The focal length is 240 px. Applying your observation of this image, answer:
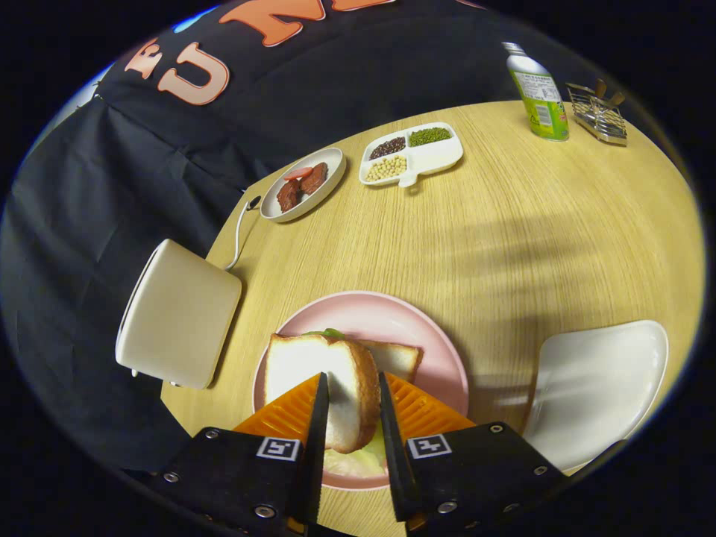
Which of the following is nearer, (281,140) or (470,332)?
(470,332)

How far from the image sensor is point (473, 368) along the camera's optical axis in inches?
5.95

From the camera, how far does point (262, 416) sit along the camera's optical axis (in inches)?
3.32

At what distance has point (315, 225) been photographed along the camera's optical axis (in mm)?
358

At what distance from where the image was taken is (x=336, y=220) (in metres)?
0.335

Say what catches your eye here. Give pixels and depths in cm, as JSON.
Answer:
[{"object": "pink plate", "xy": [389, 317], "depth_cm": 19.4}, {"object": "toast slice", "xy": [345, 387], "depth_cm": 12.5}]

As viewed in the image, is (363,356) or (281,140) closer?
(363,356)

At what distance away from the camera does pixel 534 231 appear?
0.581 ft

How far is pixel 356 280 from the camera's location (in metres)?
0.259

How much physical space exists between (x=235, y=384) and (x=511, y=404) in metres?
0.325

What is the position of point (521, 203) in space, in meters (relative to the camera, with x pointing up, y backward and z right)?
(0.076, -0.197, 0.163)

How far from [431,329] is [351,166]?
1.180 ft

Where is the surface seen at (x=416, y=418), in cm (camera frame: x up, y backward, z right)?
(-7.4, -8.5, 2.6)

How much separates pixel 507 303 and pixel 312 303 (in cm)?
17.6

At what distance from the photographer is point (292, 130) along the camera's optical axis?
0.643 metres

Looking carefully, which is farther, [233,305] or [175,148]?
[175,148]

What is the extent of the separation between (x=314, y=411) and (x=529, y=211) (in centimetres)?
25.1

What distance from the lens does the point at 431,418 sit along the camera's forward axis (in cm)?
8.4
